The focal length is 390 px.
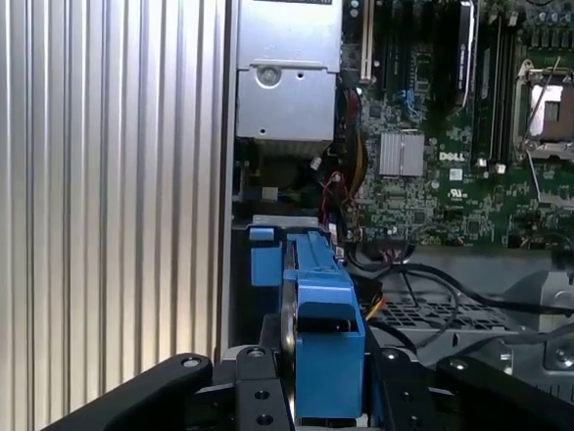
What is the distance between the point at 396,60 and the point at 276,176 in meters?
0.169

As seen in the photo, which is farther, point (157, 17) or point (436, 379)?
point (157, 17)

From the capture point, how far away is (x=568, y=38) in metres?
0.391

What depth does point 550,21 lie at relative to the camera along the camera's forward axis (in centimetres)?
38.9

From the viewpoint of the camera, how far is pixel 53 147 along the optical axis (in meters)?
0.412

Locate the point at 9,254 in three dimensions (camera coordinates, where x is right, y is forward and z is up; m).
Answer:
(-0.306, 0.421, -0.043)

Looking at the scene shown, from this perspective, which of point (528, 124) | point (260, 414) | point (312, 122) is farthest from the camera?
point (528, 124)

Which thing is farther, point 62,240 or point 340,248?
point 62,240

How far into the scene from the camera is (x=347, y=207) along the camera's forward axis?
40.0 cm

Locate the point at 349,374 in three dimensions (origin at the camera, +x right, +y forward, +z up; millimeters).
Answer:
(19, 119, -49)

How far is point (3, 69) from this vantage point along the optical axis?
407 mm

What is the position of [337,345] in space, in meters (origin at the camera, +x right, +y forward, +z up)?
(0.016, 0.119, -0.040)

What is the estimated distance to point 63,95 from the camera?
1.343 ft

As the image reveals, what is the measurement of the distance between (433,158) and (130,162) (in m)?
0.319

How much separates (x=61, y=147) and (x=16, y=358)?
240mm

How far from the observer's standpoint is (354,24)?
38.5cm

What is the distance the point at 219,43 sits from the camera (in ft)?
1.347

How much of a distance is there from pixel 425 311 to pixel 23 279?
42.9 centimetres

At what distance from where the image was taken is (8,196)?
41.5cm

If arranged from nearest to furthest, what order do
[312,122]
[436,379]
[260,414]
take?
[260,414]
[436,379]
[312,122]

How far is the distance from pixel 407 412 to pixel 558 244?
41.3 cm

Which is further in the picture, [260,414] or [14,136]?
[14,136]

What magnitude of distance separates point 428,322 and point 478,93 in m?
0.233
